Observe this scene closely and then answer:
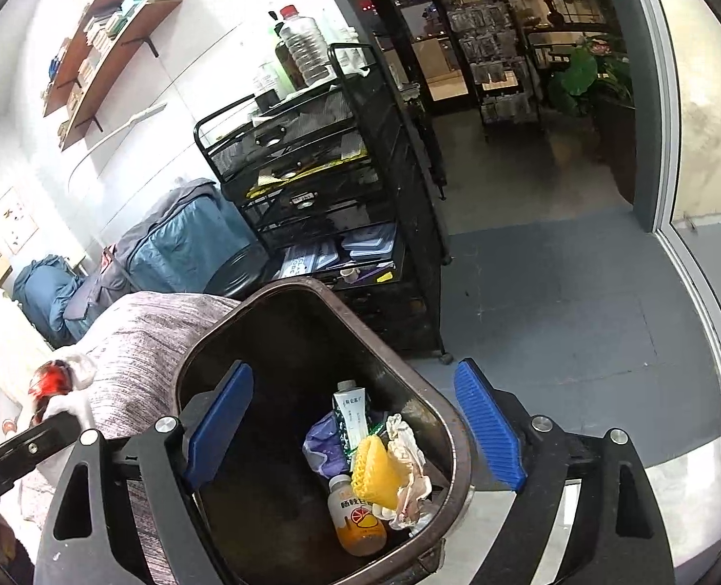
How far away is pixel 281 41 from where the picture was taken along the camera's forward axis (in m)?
0.415

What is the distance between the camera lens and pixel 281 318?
13.59 inches

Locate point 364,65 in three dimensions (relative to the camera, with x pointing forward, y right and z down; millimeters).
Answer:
(510, 11, -487)

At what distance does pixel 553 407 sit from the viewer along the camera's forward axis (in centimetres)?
65.6

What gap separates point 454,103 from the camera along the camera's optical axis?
9.709ft

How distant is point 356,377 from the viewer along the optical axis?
0.420m

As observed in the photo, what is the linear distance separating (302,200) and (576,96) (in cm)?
147.8

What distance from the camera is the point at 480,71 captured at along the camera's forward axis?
179.4cm

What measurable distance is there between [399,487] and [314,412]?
7.03 inches

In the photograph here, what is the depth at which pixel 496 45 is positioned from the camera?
154.6 centimetres

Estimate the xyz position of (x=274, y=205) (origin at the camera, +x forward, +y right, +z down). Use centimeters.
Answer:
(61.8, -18.7, -19.0)

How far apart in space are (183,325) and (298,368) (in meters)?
0.179

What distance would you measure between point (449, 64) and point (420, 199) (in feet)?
10.335

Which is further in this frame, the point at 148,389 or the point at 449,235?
the point at 449,235

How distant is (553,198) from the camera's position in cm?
127.1

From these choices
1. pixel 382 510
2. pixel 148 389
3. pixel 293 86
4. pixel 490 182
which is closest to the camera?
pixel 148 389

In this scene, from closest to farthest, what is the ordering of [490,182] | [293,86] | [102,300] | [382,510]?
[382,510]
[293,86]
[102,300]
[490,182]

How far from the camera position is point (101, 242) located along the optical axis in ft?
5.984

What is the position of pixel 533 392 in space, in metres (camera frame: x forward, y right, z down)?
(0.714, 0.488, 0.286)

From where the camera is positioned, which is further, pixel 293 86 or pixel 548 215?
pixel 548 215

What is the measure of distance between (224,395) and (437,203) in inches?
44.53

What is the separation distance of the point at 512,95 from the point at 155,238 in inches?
103.86

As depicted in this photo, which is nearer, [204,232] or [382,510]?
[382,510]
